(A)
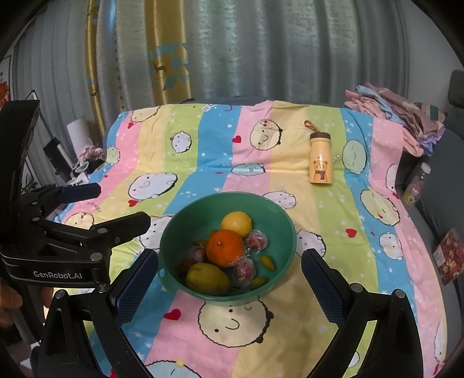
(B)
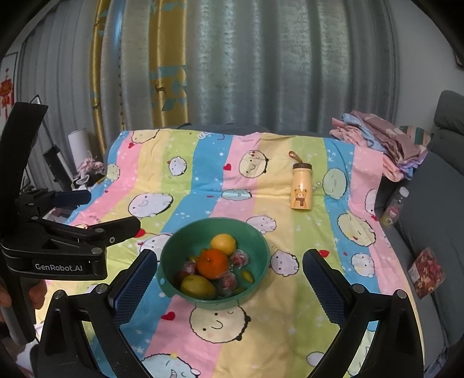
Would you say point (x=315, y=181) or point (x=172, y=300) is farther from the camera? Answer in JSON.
{"answer": "point (x=315, y=181)"}
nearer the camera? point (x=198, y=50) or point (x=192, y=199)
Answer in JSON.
{"answer": "point (x=192, y=199)"}
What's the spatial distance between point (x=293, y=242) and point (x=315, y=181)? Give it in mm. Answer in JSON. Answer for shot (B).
{"answer_mm": 241}
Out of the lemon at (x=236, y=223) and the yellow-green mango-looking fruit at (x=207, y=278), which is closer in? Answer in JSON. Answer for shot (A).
{"answer": "yellow-green mango-looking fruit"}
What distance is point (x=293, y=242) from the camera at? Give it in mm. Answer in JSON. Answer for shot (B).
{"answer_mm": 425}
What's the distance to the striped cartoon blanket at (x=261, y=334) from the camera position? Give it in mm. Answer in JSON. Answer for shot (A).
{"answer_mm": 196}
